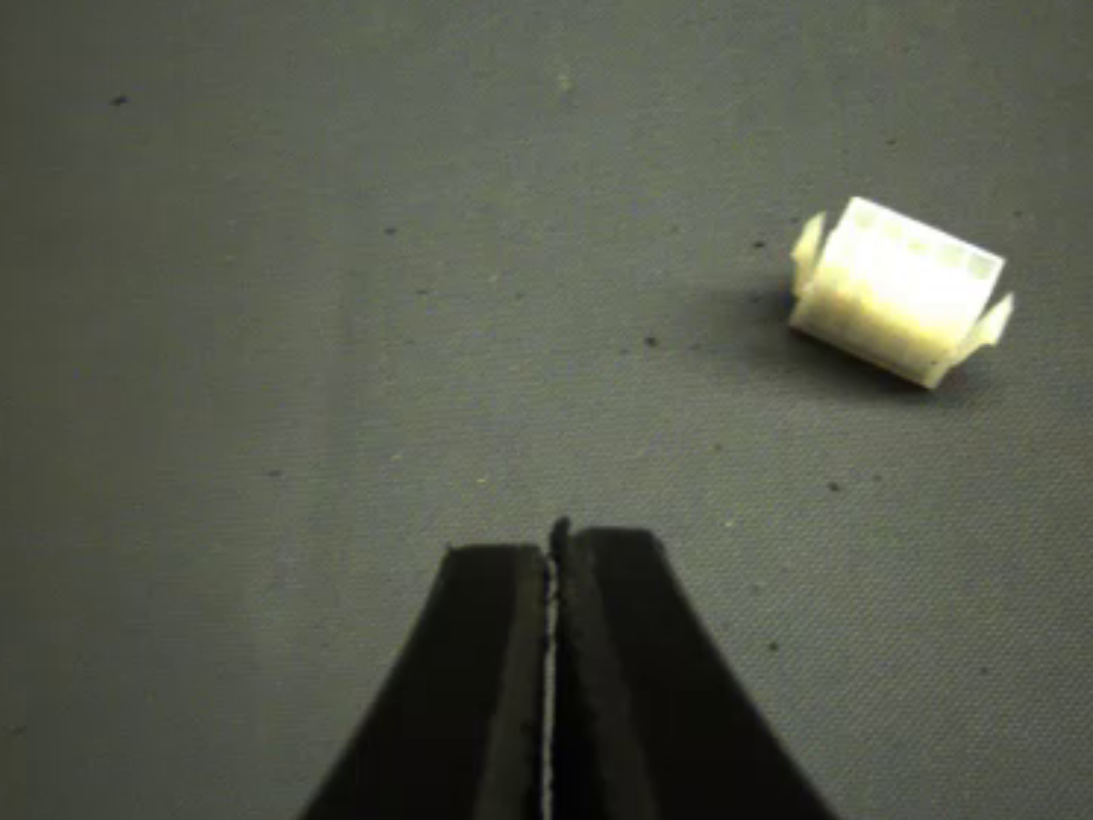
the white terminal longest dimension: 2.7 centimetres
the white terminal width: 1.8 centimetres
